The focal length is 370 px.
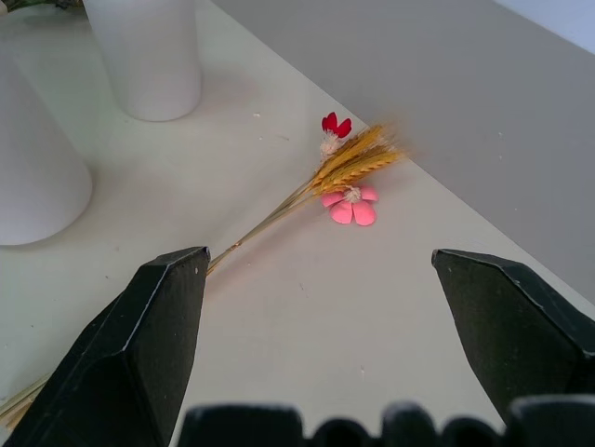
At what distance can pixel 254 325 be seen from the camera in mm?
238

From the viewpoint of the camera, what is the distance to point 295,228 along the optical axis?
0.935ft

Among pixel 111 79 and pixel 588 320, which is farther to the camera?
pixel 111 79

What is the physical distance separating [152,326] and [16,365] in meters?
0.205

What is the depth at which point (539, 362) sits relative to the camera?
65mm

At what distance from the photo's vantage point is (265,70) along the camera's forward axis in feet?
1.300

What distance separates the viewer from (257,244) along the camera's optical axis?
0.272 m

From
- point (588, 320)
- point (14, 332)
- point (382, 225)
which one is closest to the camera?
point (588, 320)

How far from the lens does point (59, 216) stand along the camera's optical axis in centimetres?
23.8

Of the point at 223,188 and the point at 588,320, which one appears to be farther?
the point at 223,188

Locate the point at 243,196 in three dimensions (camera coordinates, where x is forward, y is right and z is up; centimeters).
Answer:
(29.5, -4.0, 2.2)

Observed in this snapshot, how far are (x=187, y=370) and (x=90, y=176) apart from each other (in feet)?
0.833

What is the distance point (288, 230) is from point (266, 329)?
79mm

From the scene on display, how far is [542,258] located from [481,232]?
5.6 centimetres

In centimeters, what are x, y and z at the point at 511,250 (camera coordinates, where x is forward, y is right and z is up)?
(31.1, 18.7, -2.4)

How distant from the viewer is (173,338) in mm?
74

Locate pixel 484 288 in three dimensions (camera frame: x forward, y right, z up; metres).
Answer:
(0.079, 0.042, -0.014)

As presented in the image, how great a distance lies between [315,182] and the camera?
0.992 ft

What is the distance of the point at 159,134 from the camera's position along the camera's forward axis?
322 millimetres

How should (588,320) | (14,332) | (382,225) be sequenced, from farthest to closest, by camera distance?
(382,225) > (14,332) > (588,320)

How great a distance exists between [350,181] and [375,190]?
0.024 metres

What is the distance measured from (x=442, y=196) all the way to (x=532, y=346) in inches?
11.23
